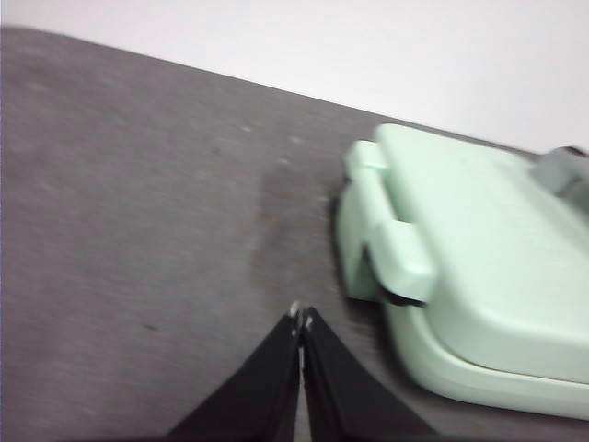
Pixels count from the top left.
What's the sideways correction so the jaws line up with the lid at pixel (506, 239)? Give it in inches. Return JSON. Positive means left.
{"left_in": -5.0}
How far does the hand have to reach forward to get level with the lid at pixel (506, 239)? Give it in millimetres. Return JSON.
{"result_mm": 137}
